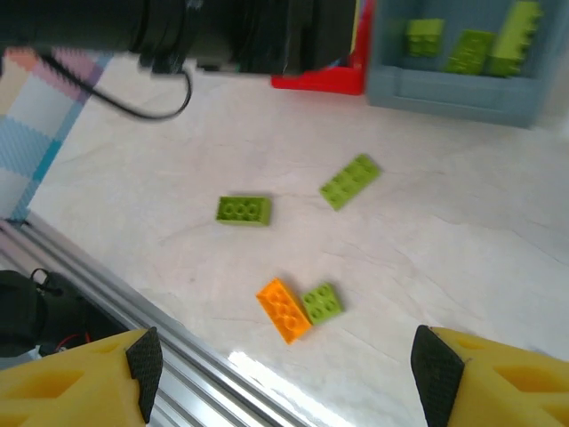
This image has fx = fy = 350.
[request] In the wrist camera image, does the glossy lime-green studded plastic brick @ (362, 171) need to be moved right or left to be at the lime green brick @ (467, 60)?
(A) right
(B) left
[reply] A
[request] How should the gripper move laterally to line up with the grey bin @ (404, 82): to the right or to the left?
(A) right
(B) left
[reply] A
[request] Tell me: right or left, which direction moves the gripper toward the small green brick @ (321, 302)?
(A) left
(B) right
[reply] B
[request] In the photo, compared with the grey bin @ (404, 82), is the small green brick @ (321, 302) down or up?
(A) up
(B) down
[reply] B
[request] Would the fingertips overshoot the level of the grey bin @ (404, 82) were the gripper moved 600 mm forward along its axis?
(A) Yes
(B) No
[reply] A
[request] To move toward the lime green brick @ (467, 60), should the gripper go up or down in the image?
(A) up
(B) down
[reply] A
